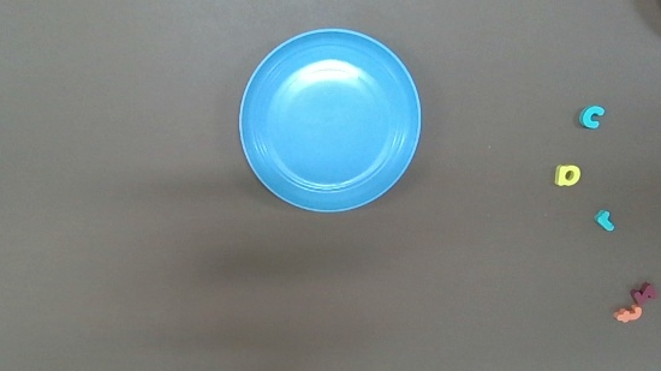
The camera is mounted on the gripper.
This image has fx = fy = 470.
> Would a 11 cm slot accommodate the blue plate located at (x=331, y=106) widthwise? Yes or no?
no
